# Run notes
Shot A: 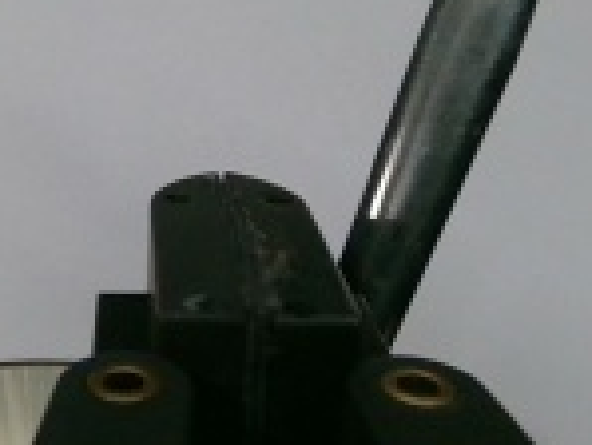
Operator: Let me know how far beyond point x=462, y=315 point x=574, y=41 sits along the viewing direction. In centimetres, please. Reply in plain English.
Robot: Along the viewing axis, point x=574, y=41 lies beyond point x=462, y=315 by 5.9 cm.
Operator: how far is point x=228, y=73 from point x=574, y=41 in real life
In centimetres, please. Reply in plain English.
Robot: The distance from point x=574, y=41 to point x=228, y=73 is 10.9 cm.
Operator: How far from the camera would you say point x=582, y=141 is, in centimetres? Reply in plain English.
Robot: The estimated depth of point x=582, y=141 from the camera is 26.1 cm.
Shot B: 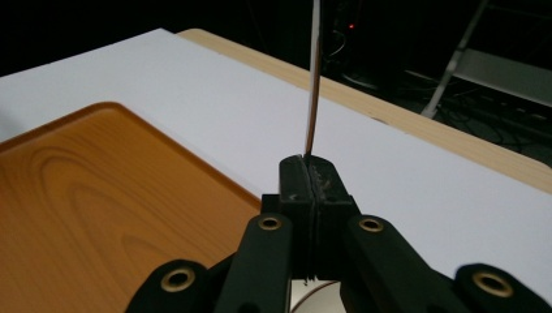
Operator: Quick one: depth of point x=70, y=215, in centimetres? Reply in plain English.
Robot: The scene depth at point x=70, y=215 is 29.8 cm.
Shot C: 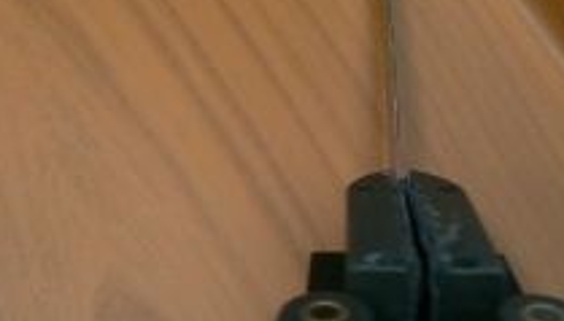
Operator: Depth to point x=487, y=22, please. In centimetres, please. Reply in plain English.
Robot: From the lens, point x=487, y=22 is about 13.2 cm away.
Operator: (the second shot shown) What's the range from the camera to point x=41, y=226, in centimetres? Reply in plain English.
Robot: In camera coordinates, point x=41, y=226 has a depth of 28.9 cm.
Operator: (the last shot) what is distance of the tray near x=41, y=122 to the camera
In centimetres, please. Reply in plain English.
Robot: The tray near x=41, y=122 appears at a camera distance of 13.1 cm.
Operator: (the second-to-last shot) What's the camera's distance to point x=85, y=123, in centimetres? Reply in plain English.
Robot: The distance from the camera to point x=85, y=123 is 40.8 cm.
